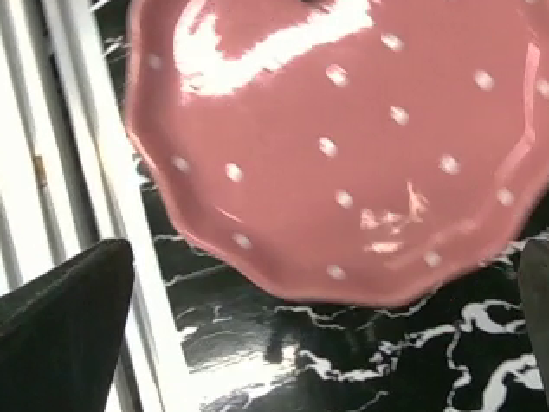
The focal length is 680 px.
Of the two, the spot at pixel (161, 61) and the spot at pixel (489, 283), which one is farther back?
spot at pixel (489, 283)

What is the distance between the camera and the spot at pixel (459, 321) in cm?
41.3

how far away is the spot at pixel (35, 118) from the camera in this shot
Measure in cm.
45.3

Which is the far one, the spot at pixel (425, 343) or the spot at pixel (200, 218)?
spot at pixel (425, 343)

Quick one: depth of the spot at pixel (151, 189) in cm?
44.1

